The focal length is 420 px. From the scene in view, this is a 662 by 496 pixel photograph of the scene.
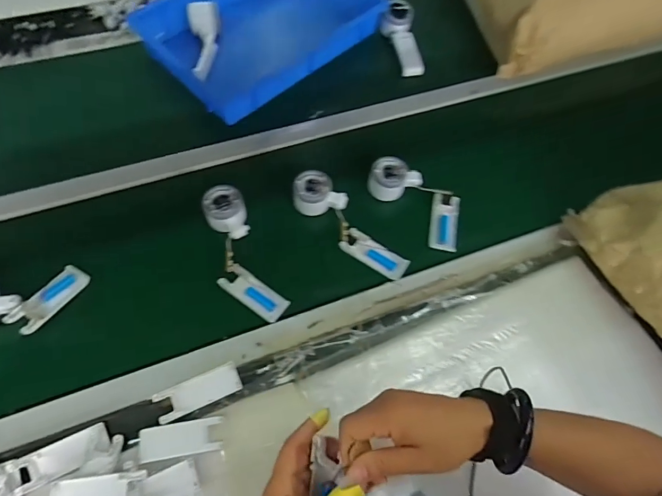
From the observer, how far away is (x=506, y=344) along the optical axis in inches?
23.97

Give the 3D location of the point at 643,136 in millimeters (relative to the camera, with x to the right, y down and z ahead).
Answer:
(658, -234, 875)

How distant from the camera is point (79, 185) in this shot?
0.732 metres

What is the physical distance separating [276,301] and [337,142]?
12.16 inches

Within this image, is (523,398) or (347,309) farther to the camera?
(347,309)

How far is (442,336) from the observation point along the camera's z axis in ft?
1.996

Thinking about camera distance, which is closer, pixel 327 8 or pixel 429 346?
pixel 429 346

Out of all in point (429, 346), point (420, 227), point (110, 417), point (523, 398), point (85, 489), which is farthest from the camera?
point (420, 227)

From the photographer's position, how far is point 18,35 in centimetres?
81.1

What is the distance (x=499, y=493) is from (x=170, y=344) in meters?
0.602

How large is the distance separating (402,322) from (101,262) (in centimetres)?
53.9

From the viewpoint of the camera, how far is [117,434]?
20.45 inches

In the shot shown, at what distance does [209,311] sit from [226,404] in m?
0.297

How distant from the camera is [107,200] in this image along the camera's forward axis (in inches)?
29.57

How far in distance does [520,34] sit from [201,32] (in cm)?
60.5

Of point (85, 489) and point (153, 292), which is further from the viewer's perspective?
point (153, 292)

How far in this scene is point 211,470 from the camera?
0.509 metres

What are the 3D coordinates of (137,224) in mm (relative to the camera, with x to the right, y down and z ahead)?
(-354, -42, 775)

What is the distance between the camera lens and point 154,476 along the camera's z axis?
1.653ft

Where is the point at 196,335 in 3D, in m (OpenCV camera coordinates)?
(-0.258, 0.167, 0.806)

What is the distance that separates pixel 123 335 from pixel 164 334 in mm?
68

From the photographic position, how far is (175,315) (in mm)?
798

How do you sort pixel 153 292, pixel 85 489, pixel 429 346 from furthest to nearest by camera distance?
pixel 153 292 → pixel 429 346 → pixel 85 489
